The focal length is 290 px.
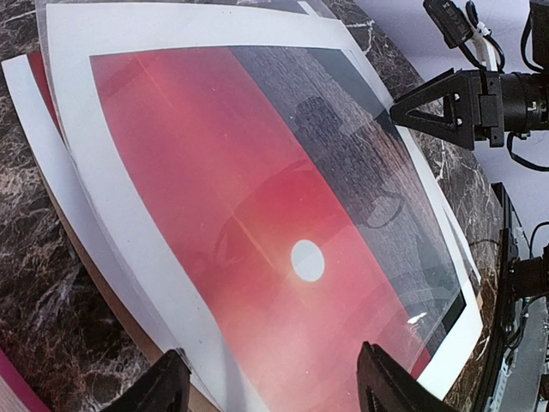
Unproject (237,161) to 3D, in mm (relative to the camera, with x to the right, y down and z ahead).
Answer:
(-18, -26, 170)

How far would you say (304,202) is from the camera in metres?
0.19

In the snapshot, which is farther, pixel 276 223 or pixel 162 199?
pixel 276 223

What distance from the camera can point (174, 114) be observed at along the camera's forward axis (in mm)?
158

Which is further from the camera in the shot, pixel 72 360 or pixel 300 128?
pixel 300 128

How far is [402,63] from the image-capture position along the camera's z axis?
14.03 inches

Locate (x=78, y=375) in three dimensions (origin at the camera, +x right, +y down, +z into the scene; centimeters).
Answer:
(-8.8, 7.8, 10.1)

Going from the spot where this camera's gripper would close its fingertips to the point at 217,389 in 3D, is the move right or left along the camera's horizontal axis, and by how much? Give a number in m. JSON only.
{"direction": "left", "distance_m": 0.028}

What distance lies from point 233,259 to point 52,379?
0.11m

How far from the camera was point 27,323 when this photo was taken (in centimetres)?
9.6

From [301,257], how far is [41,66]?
0.644 ft

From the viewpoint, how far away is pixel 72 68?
0.13 meters

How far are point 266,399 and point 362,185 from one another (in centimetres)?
16.5

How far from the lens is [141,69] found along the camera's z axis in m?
0.15

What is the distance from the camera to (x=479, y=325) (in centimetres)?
27.8

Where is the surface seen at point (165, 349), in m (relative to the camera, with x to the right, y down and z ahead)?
(-0.049, 0.069, 0.125)

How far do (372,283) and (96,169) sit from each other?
190 mm

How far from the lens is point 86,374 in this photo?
0.339ft

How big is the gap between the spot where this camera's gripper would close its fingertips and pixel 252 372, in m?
0.06

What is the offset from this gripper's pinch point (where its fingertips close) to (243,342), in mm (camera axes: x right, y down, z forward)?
(-15, 17, 49)

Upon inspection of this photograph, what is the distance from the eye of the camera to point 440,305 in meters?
0.24

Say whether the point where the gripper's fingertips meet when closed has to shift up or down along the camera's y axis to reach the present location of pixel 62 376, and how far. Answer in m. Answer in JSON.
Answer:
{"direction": "down", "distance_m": 0.024}

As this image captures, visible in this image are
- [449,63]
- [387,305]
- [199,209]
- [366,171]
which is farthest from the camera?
[449,63]

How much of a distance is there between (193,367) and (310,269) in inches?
3.48

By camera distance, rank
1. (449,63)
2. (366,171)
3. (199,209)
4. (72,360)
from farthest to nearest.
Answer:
(449,63) > (366,171) > (199,209) > (72,360)

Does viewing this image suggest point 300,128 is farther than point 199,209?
Yes

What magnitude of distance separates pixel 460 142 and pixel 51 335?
0.31 m
